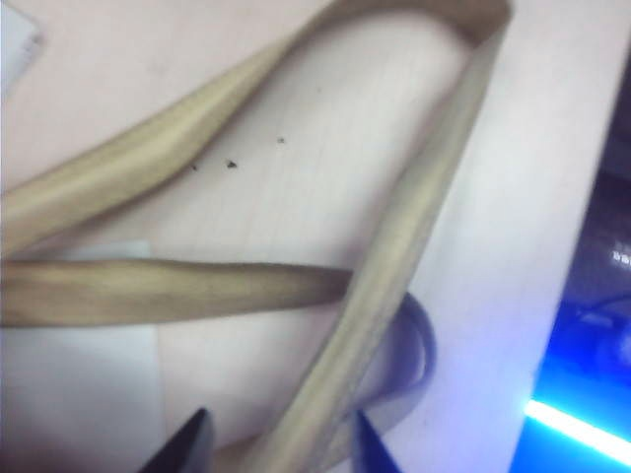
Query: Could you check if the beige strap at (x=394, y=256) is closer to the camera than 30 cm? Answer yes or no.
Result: yes
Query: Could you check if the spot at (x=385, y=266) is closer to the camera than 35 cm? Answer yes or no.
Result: yes
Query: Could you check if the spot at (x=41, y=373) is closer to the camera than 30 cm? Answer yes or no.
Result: yes
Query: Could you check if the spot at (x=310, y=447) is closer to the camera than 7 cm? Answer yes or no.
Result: no
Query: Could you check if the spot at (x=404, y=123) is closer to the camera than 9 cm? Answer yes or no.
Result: no
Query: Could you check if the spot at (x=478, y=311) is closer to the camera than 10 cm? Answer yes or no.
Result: no
